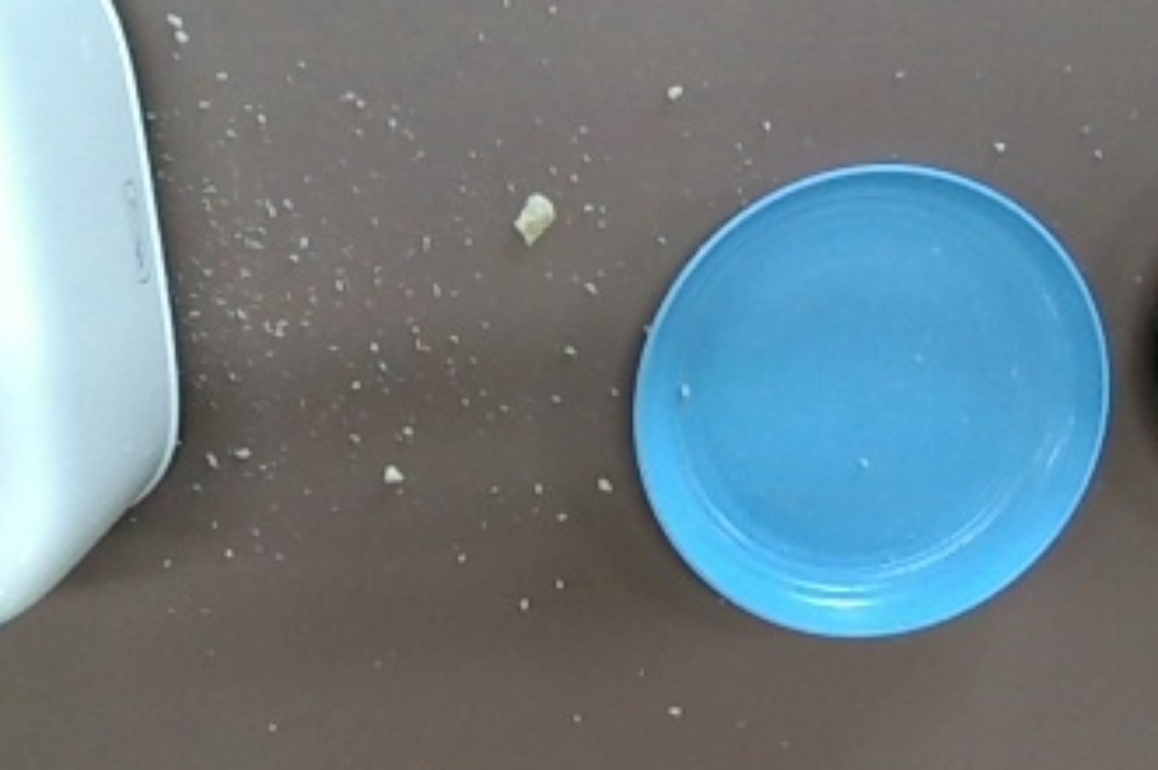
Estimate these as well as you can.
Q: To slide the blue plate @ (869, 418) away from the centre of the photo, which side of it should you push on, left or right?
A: left
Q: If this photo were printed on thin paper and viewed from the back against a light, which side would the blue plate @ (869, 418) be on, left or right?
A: left
